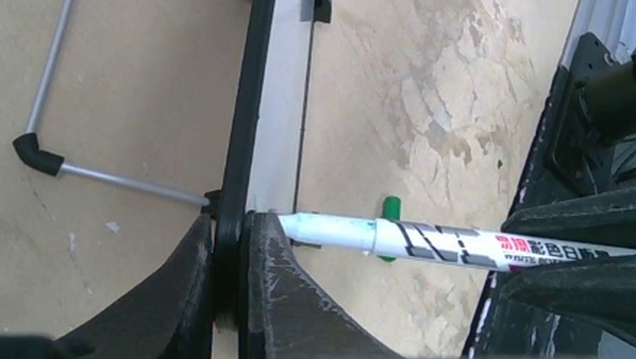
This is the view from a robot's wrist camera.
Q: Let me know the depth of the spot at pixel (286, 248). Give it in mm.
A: approximately 126 mm
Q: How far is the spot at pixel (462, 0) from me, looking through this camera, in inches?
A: approximately 22 in
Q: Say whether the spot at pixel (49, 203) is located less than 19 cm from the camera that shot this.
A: no
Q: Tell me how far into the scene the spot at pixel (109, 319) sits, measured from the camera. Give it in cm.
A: approximately 9 cm
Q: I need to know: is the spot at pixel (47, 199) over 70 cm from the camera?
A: no
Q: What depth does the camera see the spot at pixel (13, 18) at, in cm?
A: approximately 31 cm
